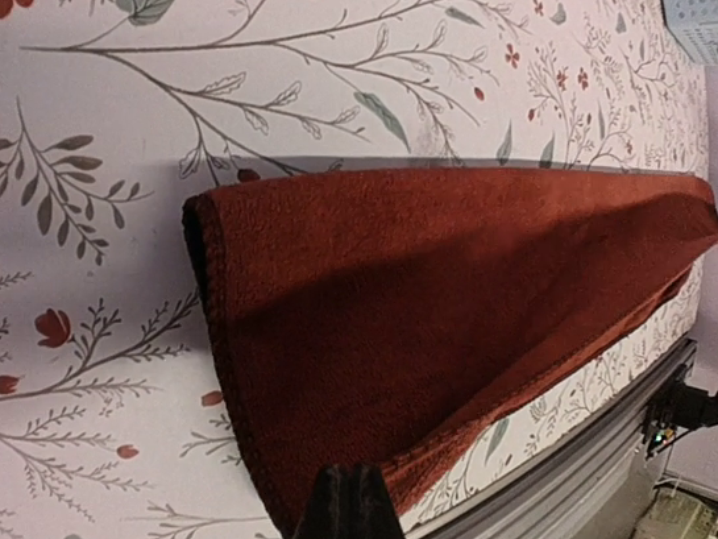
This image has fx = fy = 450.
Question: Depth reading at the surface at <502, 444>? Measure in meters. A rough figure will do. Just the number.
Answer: 0.27

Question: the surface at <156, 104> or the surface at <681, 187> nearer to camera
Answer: surface at <156, 104>

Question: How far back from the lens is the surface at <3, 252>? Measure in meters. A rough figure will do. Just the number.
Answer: 0.10

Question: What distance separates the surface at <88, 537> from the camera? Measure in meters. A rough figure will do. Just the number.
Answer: 0.12

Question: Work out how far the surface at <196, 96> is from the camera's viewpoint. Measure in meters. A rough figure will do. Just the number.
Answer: 0.13

